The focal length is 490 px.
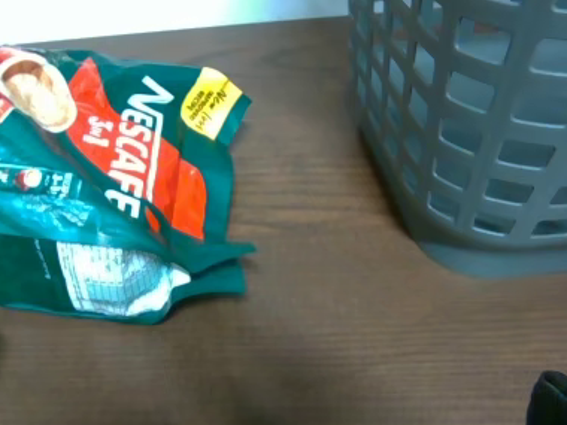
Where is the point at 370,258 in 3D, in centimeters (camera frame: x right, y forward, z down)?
(5.3, 31.2, 2.9)

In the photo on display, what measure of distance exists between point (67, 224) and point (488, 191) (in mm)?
204

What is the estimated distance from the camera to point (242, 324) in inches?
10.70

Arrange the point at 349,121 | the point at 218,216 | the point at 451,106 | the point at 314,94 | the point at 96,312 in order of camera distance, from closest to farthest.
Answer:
the point at 451,106 → the point at 96,312 → the point at 218,216 → the point at 349,121 → the point at 314,94

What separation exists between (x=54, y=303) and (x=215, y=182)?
129 millimetres

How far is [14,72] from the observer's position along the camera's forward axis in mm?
264

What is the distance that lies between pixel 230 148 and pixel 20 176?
0.198m

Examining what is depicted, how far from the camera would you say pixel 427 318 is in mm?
280

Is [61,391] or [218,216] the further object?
[218,216]

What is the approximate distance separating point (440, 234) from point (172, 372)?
0.165 m

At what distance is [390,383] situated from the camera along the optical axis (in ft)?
0.819

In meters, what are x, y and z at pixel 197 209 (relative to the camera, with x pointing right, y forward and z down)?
(-0.055, 0.305, -0.002)

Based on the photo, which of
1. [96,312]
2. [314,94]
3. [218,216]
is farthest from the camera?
[314,94]

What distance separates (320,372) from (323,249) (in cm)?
8.7

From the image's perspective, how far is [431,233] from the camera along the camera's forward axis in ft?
0.957

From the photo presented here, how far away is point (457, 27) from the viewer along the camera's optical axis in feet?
0.637

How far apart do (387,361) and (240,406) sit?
8.0 centimetres

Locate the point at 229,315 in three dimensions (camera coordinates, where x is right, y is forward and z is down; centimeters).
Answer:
(-3.2, 27.6, 5.9)

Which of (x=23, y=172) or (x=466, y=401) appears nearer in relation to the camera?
(x=23, y=172)

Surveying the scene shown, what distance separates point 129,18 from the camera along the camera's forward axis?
0.566 meters

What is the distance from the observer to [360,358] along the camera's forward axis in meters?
0.259

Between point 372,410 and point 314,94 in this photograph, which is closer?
point 372,410

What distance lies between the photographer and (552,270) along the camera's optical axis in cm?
30.2
